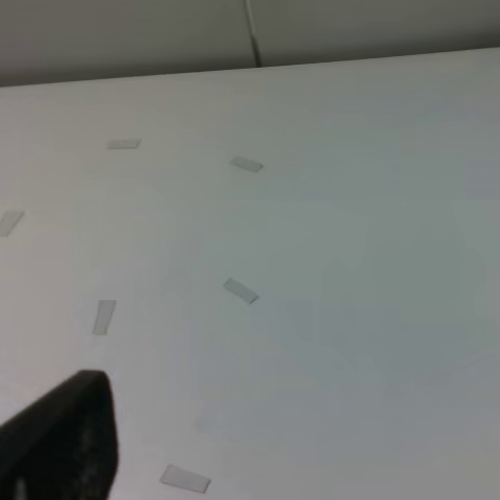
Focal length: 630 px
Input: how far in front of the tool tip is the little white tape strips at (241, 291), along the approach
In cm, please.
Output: 29.9 cm
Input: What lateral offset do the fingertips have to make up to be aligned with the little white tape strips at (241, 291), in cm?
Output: 6.7 cm left
